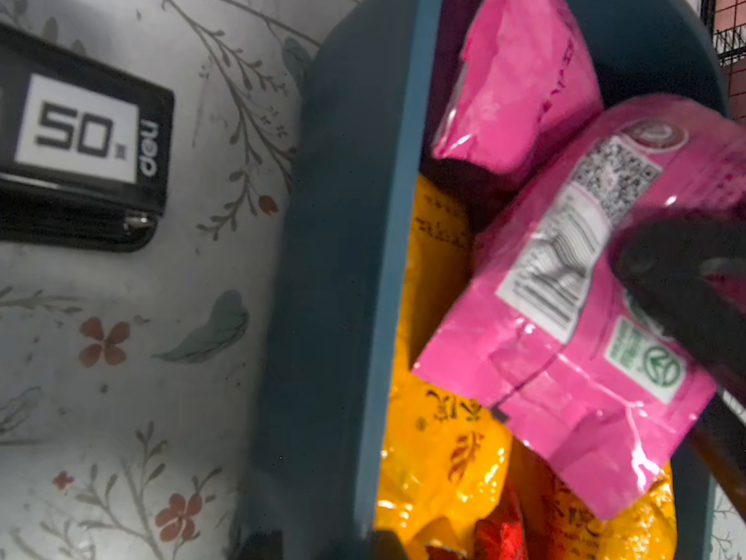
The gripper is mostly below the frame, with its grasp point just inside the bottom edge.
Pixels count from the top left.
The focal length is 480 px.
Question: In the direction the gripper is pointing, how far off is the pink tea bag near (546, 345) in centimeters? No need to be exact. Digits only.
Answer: 3

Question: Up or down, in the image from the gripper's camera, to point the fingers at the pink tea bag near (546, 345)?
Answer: up

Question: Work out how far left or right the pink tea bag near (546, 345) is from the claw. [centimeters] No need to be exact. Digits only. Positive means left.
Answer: -5

